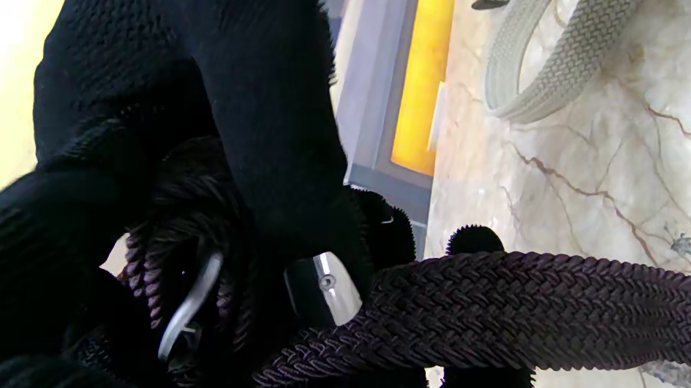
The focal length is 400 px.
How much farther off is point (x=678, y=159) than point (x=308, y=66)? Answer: 5.4 inches.
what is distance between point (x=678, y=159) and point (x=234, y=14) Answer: 8.9 inches.
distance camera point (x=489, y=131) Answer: 17.0 inches.
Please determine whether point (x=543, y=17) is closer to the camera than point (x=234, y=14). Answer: Nope.
